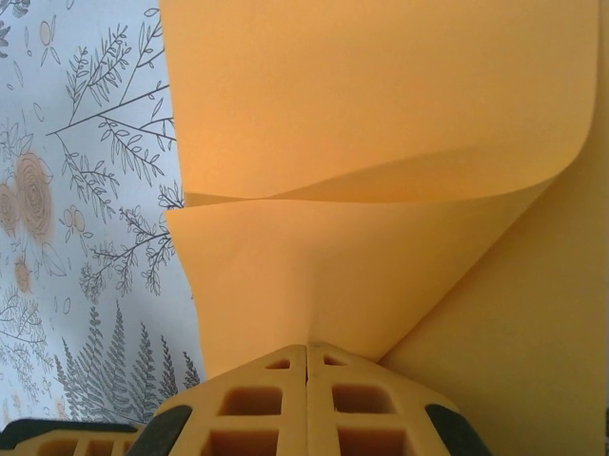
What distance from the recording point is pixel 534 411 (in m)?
0.066

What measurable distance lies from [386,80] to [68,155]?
143 millimetres

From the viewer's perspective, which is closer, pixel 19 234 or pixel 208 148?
pixel 208 148

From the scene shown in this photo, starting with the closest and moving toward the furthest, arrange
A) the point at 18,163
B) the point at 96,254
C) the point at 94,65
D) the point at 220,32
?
the point at 220,32
the point at 94,65
the point at 96,254
the point at 18,163

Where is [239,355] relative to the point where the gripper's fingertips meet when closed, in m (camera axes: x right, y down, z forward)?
(-0.020, 0.004, 0.017)

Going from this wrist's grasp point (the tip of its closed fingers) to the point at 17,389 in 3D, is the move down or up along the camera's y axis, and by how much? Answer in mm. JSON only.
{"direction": "down", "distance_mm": 76}

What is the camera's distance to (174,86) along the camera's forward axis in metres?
0.110

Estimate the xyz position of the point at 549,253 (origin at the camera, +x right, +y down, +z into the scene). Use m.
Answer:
(0.040, 0.004, 0.061)

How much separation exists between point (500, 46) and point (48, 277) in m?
0.215

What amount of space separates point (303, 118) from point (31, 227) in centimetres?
17.9

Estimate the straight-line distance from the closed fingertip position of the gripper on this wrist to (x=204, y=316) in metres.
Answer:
0.041

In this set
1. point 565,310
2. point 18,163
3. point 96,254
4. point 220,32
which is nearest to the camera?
point 565,310

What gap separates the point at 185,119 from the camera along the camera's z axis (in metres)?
0.110

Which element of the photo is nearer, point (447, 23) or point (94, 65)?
point (447, 23)

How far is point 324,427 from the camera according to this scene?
0.058m

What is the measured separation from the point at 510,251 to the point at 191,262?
8.9cm

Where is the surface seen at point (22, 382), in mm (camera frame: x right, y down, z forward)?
(-185, 101, 243)

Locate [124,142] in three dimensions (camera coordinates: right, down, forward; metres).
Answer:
(-0.063, -0.030, 0.130)

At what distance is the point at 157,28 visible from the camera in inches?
4.36

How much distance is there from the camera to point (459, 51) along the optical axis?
0.064m

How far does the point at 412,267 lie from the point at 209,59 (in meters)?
0.076

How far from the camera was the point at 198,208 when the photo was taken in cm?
11.2

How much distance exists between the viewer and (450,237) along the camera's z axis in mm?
69

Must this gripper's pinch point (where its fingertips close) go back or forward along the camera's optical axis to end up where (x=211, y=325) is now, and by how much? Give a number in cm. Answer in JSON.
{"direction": "forward", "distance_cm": 2.2}

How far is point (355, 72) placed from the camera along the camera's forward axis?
0.249ft

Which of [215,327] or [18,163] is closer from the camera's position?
[215,327]

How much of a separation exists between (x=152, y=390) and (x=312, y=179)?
0.113m
